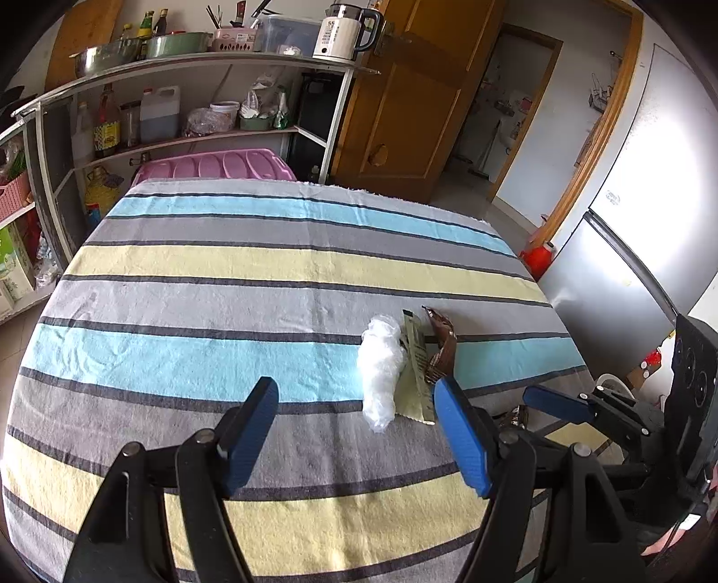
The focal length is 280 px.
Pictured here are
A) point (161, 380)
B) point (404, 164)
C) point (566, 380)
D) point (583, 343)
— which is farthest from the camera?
point (404, 164)

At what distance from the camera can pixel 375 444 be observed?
0.15 metres

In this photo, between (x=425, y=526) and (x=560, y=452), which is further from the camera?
(x=425, y=526)

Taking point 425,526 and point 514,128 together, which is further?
point 514,128

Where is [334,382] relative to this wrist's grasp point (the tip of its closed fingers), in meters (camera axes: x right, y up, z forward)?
(-0.013, -0.012, 0.041)

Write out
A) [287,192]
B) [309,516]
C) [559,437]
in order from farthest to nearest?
[287,192]
[559,437]
[309,516]

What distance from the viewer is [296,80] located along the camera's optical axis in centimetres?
91.4

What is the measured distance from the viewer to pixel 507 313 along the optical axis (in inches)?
10.76

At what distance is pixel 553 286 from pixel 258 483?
94.4 cm

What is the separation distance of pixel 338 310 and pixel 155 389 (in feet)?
0.47

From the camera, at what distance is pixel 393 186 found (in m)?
1.39

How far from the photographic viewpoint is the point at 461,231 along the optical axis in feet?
1.24

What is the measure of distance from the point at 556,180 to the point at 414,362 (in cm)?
251.6

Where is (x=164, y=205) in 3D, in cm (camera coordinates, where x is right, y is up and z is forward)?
(-22.3, 12.1, 25.0)

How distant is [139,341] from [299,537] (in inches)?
6.21

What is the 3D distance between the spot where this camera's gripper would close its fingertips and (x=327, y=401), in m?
0.04

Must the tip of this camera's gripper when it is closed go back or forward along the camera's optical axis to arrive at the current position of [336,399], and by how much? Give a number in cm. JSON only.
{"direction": "forward", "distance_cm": 3.3}

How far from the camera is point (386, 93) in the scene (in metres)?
0.91

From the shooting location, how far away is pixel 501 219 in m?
2.08

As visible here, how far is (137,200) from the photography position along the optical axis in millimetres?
245

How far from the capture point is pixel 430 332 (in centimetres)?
22.3

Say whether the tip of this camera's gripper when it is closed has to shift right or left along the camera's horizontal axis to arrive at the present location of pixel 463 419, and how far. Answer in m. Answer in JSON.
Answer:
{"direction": "right", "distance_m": 0.037}

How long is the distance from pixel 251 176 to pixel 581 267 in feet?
3.47

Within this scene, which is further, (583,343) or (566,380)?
(583,343)

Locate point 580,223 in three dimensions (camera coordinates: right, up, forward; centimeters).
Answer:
(68.7, 25.8, 60.0)

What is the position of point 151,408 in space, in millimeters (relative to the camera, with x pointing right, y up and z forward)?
(-120, -59, 122)

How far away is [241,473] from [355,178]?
1320mm
